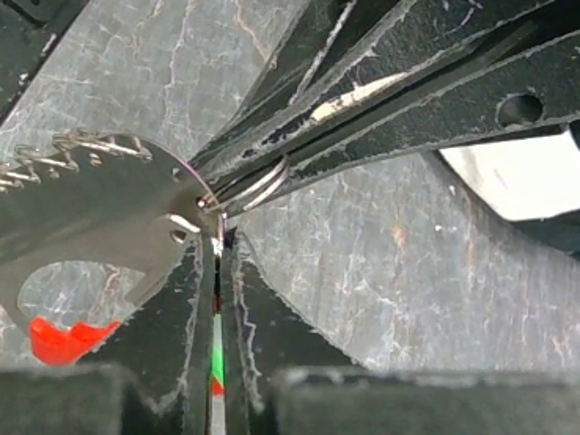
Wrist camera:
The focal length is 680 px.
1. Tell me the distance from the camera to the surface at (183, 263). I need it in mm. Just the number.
120
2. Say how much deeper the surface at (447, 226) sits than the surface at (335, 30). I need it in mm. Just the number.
493
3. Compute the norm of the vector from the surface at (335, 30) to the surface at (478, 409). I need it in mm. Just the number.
148
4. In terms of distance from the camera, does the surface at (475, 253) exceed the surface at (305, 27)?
Yes
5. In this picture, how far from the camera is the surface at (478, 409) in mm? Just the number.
34
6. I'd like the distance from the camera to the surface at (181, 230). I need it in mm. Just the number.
166
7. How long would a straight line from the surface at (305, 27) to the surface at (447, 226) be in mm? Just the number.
496
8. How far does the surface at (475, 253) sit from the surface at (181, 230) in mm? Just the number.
560
